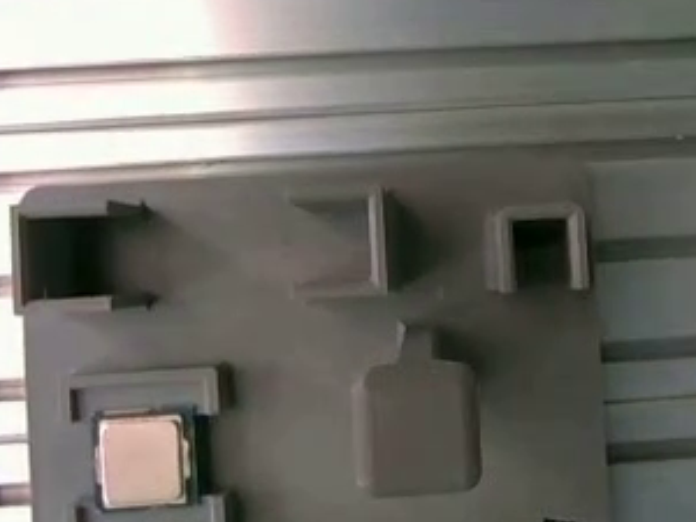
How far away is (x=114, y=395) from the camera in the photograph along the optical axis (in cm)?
35.7

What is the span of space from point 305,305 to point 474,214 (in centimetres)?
7.4

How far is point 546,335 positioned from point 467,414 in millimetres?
145

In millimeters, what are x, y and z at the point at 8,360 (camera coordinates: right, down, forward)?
(-129, 38, 377)

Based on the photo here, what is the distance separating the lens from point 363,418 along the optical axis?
217 mm

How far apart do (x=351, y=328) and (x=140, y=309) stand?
8.0 cm

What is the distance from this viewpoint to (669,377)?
1.155 feet

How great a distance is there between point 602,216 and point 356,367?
0.370 feet

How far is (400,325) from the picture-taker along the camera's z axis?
354 mm

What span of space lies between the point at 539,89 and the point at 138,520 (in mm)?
223

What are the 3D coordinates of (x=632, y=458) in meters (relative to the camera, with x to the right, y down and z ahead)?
(0.112, 0.078, 0.355)

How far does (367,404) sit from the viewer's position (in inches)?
8.53

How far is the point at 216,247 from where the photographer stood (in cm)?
36.2

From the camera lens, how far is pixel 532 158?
0.353 m

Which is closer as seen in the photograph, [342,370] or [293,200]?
[293,200]

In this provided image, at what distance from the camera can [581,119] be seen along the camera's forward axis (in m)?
0.354

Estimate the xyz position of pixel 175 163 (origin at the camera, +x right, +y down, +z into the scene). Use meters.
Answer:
(-0.066, -0.038, 0.369)

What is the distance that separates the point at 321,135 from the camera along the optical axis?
36.4 cm

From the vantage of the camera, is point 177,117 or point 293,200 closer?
point 293,200

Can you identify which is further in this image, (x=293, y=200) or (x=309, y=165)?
(x=309, y=165)

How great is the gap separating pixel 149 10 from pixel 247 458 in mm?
178
